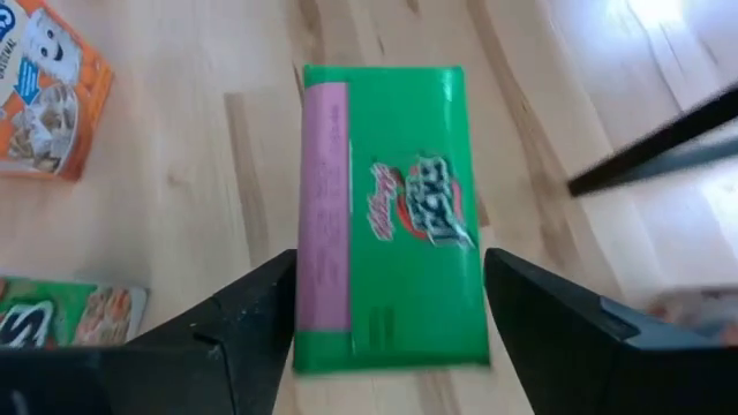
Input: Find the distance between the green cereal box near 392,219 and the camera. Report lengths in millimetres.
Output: Its depth is about 81 millimetres.
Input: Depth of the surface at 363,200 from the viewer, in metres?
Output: The surface at 363,200 sits about 0.082 metres away.
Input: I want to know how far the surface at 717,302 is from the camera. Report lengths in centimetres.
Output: It's about 16.2 centimetres away.
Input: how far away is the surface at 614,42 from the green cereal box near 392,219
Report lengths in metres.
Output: Approximately 0.252 metres.
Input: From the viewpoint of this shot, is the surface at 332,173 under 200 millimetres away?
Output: yes
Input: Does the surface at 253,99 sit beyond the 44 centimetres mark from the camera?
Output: no
